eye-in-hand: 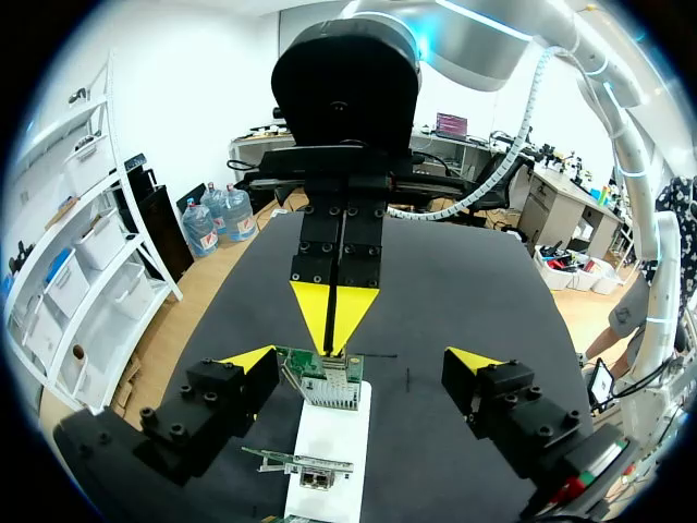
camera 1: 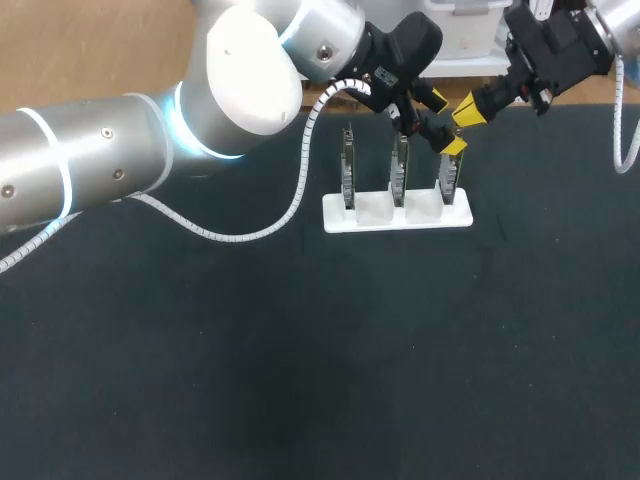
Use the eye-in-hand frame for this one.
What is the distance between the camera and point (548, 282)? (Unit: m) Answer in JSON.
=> {"value_m": 1.3}
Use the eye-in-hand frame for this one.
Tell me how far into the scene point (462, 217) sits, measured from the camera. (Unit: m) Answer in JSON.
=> {"value_m": 1.9}
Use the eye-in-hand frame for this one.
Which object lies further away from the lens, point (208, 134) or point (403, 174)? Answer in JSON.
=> {"value": "point (208, 134)"}
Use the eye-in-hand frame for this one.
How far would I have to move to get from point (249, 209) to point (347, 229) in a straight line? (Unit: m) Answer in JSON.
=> {"value_m": 1.9}
